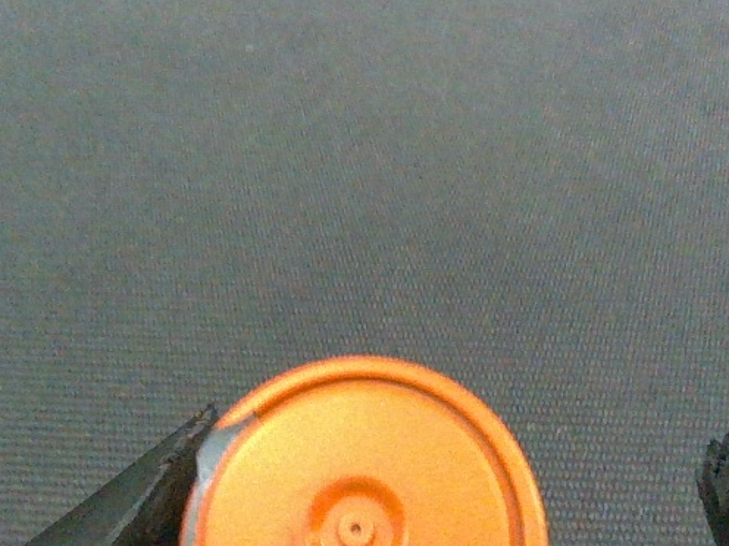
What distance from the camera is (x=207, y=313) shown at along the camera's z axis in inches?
7.26

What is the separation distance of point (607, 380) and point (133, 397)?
136 mm

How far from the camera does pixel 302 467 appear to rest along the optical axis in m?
0.076

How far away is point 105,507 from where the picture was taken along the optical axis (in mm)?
73

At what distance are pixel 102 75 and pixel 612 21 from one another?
0.759ft

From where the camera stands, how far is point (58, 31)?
0.940 ft

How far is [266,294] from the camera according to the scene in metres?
0.187

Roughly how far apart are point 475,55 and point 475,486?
0.746 ft

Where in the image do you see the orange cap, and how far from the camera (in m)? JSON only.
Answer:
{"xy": [365, 514], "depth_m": 0.073}

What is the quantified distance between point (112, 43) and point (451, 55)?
155 millimetres

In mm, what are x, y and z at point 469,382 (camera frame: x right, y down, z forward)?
(30, 31, 166)

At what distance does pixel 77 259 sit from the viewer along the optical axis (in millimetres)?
200

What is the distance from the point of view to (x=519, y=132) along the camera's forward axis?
22.9 centimetres

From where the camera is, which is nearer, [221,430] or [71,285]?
[221,430]

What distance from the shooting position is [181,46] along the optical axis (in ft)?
0.900

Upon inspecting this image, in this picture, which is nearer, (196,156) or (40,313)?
(40,313)

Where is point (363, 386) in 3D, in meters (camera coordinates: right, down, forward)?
(0.000, 0.016, 0.081)

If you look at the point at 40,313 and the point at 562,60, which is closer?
the point at 40,313
